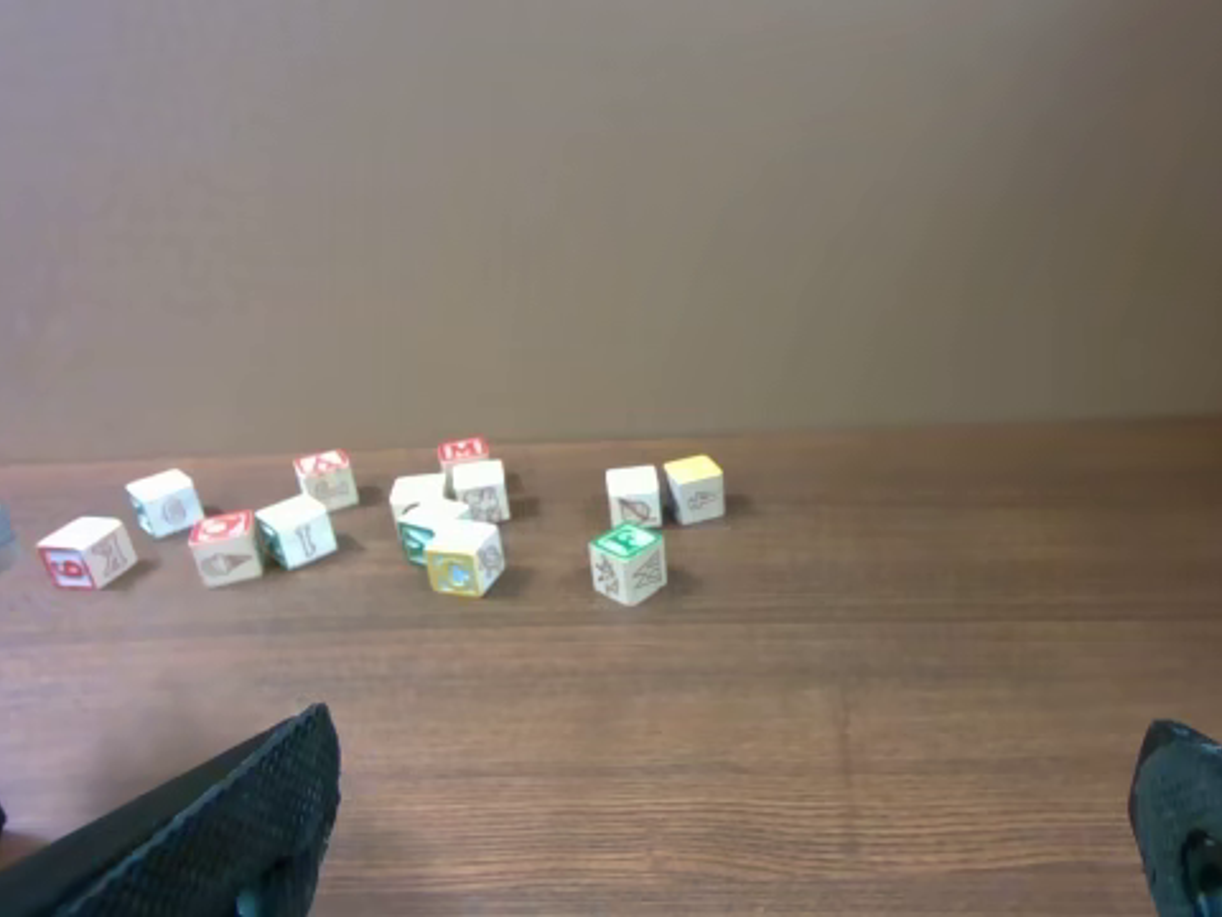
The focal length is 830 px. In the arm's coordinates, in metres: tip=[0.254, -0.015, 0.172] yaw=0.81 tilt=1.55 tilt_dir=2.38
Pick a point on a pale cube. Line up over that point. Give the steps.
Pale cube: at (464, 548)
Where the gripper would land: below the picture
Error right in the picture ≈ -0.150 m
Error up in the picture ≈ 0.307 m
Picture right, in the arm's axes = (cos(yaw), sin(yaw)) = (cos(0.81), sin(0.81)) = (0.689, 0.724)
Picture up, in the arm's axes = (-sin(yaw), cos(yaw)) = (-0.724, 0.689)
Move = error right × picture right + error up × picture up = -0.150 × (0.689, 0.724) + 0.307 × (-0.724, 0.689) = (-0.326, 0.103) m
New position = tip + move = (0.254, -0.015) + (-0.326, 0.103) = (-0.072, 0.088) m
Length of the move = √((-0.326)² + 0.103²) = 0.342 m
Lined up before moving (within 0.02 m)? 0.342 ≥ 0.02, so no
